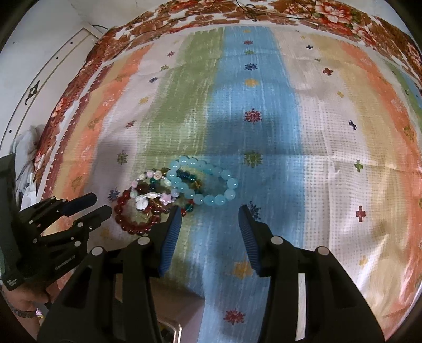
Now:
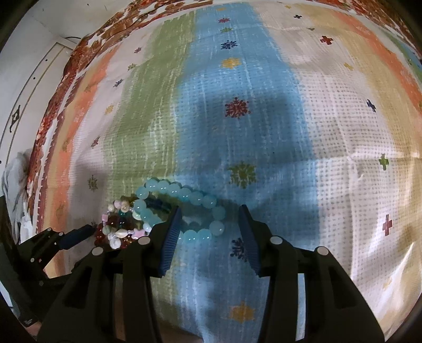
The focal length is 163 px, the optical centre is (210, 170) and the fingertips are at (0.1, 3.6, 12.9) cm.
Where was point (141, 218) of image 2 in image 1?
[171, 184]
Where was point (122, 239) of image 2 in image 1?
[150, 200]
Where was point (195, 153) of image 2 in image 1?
[220, 142]
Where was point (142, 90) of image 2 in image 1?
[177, 90]
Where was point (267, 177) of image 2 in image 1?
[270, 162]
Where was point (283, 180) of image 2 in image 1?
[280, 166]
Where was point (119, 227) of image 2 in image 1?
[149, 191]
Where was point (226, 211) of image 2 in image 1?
[238, 182]
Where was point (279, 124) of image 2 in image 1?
[280, 130]
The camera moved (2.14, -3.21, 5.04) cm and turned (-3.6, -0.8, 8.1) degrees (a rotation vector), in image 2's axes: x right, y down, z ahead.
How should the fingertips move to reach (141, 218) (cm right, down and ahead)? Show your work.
Same point in image 1: (171, 184)
Lens distortion: too large to triangulate
Depth ≈ 13.1 cm
Right of the camera ≈ -6.2 cm
Down from the camera ≈ 4.3 cm
Offset = (right, down, depth) - fingertips = (-6.2, 4.3, 13.1) - (0.1, 3.6, 12.9) = (-6.3, 0.7, 0.2) cm
If I closed now, would that point be between the fingertips? no
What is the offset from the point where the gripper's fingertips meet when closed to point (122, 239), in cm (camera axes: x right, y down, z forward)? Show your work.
Same point in image 1: (150, 200)
Lens distortion: too large to triangulate
Depth ≈ 12.7 cm
Right of the camera ≈ -8.4 cm
Down from the camera ≈ 6.5 cm
Offset = (right, down, depth) - fingertips = (-8.4, 6.5, 12.7) - (0.1, 3.6, 12.9) = (-8.5, 2.9, -0.2) cm
If I closed now, would that point be between the fingertips? no
